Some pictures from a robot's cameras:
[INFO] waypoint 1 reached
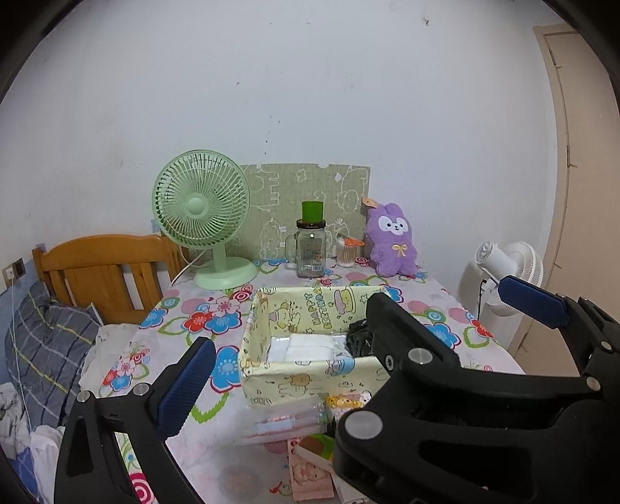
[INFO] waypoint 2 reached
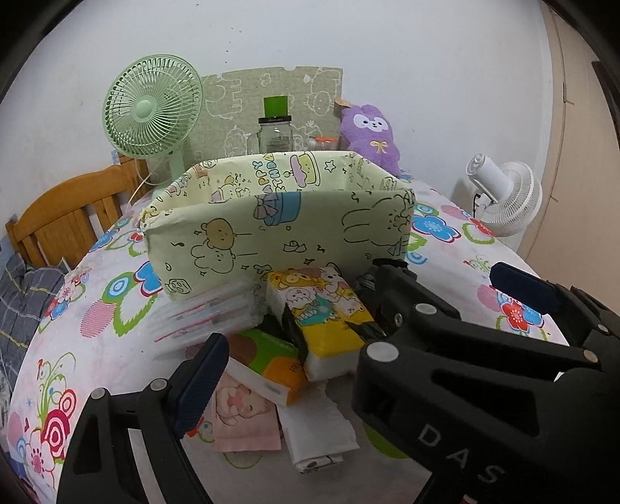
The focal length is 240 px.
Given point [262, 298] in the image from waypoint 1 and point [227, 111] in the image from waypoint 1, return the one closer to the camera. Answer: point [262, 298] in the image from waypoint 1
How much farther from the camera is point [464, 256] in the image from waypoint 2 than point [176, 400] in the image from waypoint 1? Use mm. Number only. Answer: 189
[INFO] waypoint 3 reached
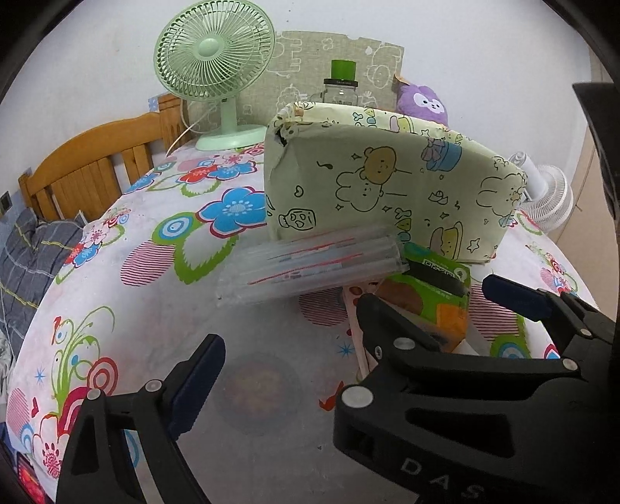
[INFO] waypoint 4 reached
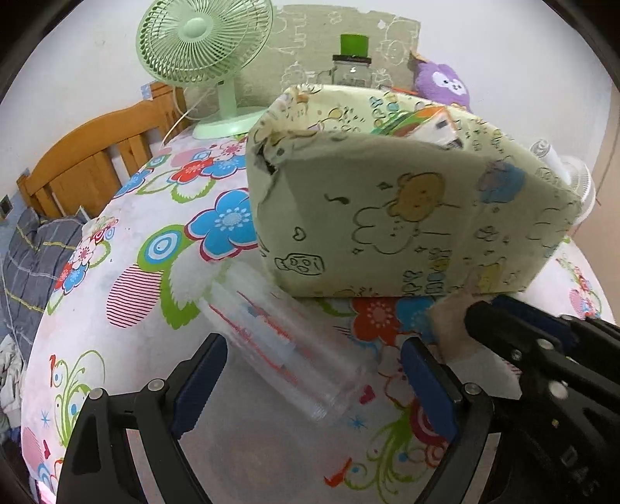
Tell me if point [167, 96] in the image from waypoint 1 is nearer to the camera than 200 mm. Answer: Nope.
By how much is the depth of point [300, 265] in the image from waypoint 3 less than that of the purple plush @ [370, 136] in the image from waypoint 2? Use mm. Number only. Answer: 352
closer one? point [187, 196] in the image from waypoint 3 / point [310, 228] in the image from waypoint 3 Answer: point [310, 228] in the image from waypoint 3
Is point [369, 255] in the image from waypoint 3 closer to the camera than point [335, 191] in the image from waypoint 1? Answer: Yep.
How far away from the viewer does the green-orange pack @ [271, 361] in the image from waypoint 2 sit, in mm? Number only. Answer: 122
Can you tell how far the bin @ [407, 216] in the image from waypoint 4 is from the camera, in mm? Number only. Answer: 88
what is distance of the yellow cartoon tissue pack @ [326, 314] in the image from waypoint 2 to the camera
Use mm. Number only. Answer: 129
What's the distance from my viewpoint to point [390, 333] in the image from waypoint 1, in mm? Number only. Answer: 79
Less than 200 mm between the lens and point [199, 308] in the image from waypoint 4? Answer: Yep.
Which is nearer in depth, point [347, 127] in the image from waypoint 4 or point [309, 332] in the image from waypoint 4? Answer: point [309, 332] in the image from waypoint 4
